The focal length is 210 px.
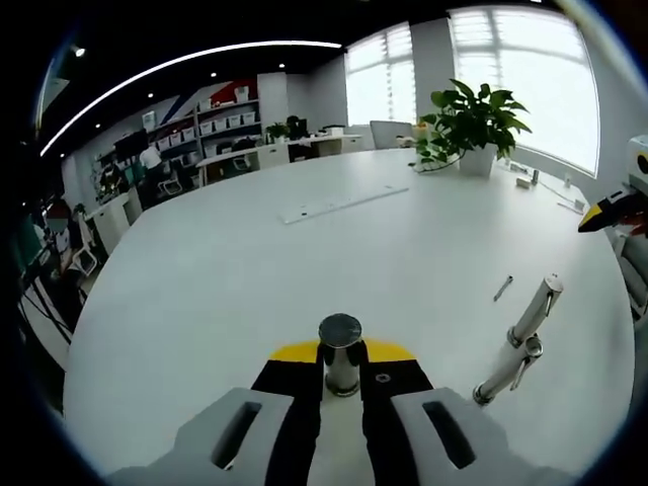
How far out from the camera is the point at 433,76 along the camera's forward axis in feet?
6.29

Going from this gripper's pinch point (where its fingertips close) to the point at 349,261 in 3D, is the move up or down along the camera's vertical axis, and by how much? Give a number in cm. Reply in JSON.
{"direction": "up", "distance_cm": 4.0}

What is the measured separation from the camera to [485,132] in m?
0.51

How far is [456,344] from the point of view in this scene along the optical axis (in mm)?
140

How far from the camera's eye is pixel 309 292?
207mm

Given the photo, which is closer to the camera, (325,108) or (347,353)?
(347,353)

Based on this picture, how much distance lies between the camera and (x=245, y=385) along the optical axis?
0.12 metres

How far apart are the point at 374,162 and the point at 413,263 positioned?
0.63m

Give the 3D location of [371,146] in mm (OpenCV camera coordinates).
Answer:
(586, -1746, 3463)

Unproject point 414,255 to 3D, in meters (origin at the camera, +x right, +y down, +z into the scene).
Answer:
(0.093, 0.013, 0.248)

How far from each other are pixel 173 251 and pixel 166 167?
5573mm

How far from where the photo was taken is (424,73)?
6.547ft

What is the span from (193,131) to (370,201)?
5547 millimetres

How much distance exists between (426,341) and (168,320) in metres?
0.26

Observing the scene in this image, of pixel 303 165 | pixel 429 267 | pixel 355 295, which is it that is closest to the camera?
pixel 355 295

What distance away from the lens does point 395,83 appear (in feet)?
8.45

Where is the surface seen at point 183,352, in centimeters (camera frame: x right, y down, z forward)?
(-13.9, 9.7, 13.8)

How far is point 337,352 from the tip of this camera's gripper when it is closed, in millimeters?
27

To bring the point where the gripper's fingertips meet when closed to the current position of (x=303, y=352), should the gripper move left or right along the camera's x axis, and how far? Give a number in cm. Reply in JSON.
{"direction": "left", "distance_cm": 2.0}

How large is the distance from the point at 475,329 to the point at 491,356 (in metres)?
0.03

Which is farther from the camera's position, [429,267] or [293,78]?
[293,78]

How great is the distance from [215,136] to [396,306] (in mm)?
5587

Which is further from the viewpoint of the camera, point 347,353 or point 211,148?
point 211,148

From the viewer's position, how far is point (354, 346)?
9.0 centimetres

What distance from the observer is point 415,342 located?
148 millimetres

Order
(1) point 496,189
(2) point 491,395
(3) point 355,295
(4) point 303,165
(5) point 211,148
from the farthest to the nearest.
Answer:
(5) point 211,148
(4) point 303,165
(1) point 496,189
(3) point 355,295
(2) point 491,395

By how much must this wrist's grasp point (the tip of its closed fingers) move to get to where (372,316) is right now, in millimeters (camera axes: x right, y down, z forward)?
(26, 3, 61)
